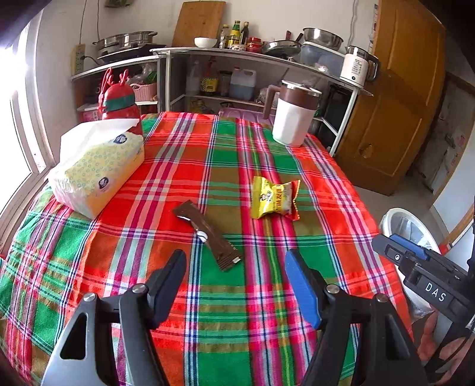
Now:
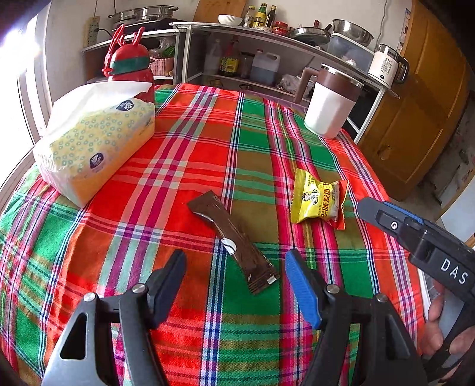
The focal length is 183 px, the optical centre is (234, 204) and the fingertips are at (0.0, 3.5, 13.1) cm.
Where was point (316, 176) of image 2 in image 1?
[277, 180]
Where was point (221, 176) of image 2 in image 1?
[198, 188]
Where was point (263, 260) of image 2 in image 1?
[229, 246]
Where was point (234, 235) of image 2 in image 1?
[206, 229]
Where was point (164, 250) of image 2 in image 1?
[157, 243]
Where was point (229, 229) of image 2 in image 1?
[203, 226]
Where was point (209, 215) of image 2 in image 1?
[188, 217]
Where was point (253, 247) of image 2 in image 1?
[222, 237]
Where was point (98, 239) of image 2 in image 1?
[108, 240]
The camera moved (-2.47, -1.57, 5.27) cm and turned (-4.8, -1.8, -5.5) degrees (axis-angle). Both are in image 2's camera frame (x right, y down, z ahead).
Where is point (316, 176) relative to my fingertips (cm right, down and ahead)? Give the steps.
Match in image 1: (277, 180)
Lens distortion: too large to triangulate
Depth ≈ 21.3 cm
Right of the camera ≈ 10.2 cm
Down from the camera ≈ -3.5 cm
Offset = (right, down, depth) - fingertips = (10.2, -3.5, 21.3) - (0.0, 3.5, 13.1) = (10.2, -7.0, 8.2) cm
Between the fingers? no
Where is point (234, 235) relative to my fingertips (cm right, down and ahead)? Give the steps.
Match in image 1: (206, 229)
Lens distortion: small
Corrected for the turn = (206, 229) rotated by (4.8, 1.8, 5.5) degrees = (211, 211)
Shift in y = 211 - 235 = -24 px
Pixels from centre = 211 - 204 = 7 px
Depth = (focal length × move down - pixels from centre × move ahead) / shift = (183 × (-1.57) - 7 × 5.27) / (-24) = (-287.31 - 36.89) / (-24) = -324.2 / (-24) = 13.5 cm
Right of the camera = (x - centre x) × depth / focal length = (234 - 234) × 13.5 / 183 = 0.0 cm
Down from the camera = (y - centre y) × depth / focal length = (235 - 204) × 13.5 / 183 = 2.3 cm
Offset = (right, down, depth) - fingertips = (0.0, 2.3, 13.5) - (0.0, 3.5, 13.1) = (0.0, -1.2, 0.4) cm
Between the fingers? maybe
